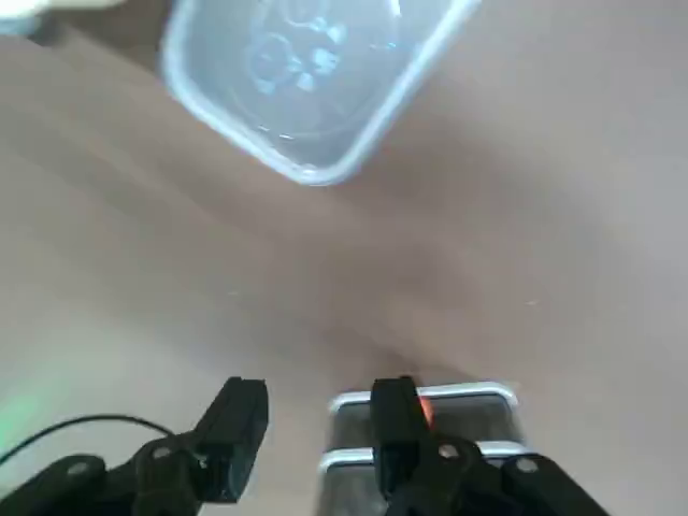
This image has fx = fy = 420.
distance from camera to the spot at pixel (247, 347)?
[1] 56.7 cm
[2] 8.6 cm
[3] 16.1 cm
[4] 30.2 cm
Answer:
[4]
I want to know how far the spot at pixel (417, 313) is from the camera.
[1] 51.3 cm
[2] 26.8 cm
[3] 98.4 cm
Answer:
[2]
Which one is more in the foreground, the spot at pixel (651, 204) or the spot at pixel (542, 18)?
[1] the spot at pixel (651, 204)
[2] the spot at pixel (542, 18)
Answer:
[2]
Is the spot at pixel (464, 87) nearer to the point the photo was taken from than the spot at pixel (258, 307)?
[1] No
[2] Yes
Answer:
[2]
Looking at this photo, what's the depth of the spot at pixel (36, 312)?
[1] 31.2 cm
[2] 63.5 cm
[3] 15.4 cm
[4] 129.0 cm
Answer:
[1]
